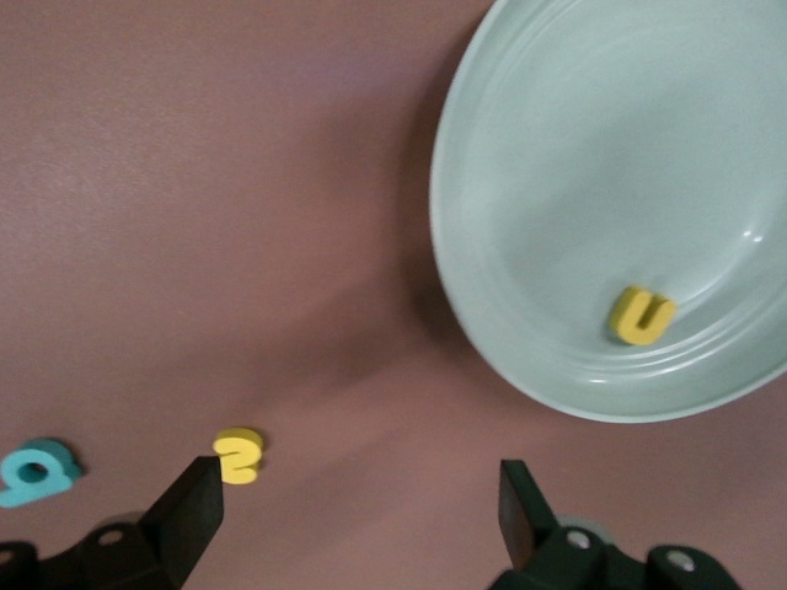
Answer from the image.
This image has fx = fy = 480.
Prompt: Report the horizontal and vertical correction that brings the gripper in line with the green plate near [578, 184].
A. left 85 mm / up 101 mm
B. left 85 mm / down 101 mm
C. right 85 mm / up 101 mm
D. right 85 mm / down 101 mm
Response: C

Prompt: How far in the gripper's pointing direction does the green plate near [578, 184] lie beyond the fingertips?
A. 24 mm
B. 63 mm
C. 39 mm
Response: C

